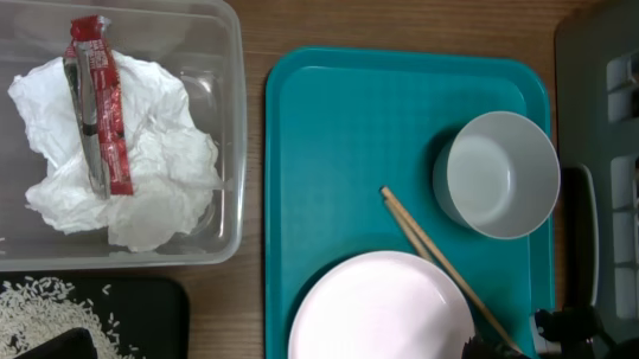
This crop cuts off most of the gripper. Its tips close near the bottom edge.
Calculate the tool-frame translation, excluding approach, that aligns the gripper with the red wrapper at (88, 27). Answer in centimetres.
12.7 centimetres to the left; 7.2 centimetres up
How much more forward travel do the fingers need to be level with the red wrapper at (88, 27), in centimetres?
21.0 centimetres
